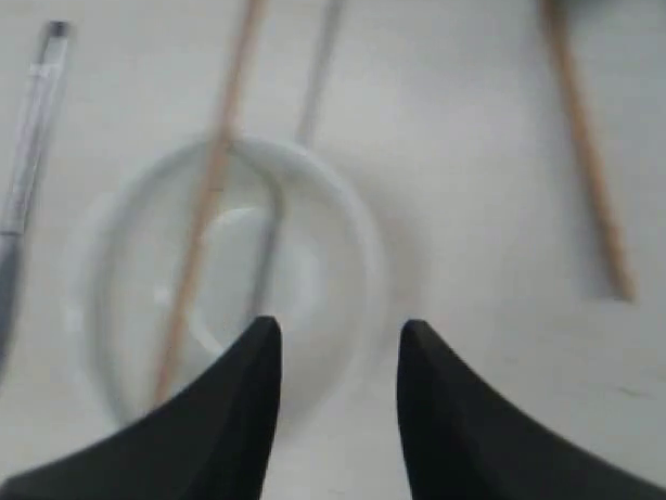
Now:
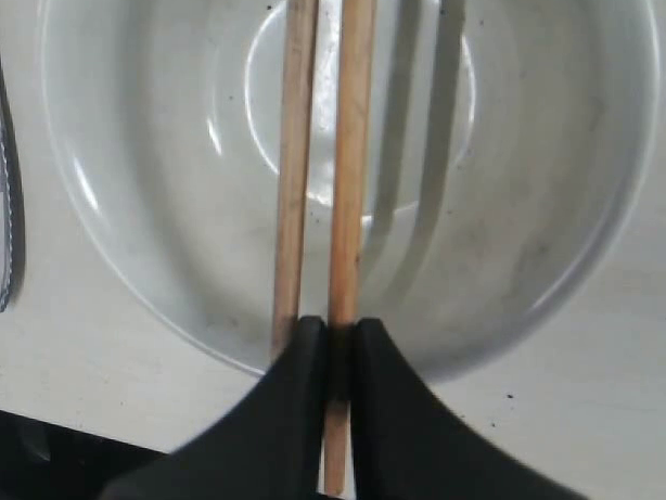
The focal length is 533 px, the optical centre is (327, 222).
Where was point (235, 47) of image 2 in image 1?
[178, 244]
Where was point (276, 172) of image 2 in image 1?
[197, 326]
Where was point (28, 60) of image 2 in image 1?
[34, 235]
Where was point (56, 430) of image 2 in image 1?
out of view
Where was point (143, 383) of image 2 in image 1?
hidden
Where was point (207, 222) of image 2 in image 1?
[144, 359]
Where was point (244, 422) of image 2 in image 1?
on the gripper
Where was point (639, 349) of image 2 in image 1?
hidden
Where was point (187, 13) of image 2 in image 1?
[149, 226]
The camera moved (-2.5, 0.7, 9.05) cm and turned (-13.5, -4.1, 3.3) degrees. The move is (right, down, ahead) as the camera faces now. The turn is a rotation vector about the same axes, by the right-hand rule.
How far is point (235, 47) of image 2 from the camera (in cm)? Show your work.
Same point in image 1: (178, 244)
Lens distortion: small
Corrected for the turn = (178, 244) rotated by (13.5, 4.1, -3.3) degrees = (214, 125)
Parallax in y = 125 - 47 = 78 px
Pixels from centre = 125 - 222 = -97 px
Depth = (focal length * move down - pixels from centre * move ahead) / parallax = (533 * 0.7 - (-97) * 9.05) / 78 = (373.1 - (-877.85)) / 78 = 1250.95 / 78 = 16.0 cm
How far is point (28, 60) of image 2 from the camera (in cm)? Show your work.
Same point in image 1: (34, 235)
Lens distortion: small
Corrected for the turn = (34, 235) rotated by (13.5, 4.1, -3.3) degrees = (75, 125)
Parallax in y = 125 - 60 = 65 px
Pixels from centre = 125 - 222 = -97 px
Depth = (focal length * move down - pixels from centre * move ahead) / parallax = (533 * 0.7 - (-97) * 9.05) / 65 = (373.1 - (-877.85)) / 65 = 1250.95 / 65 = 19.2 cm
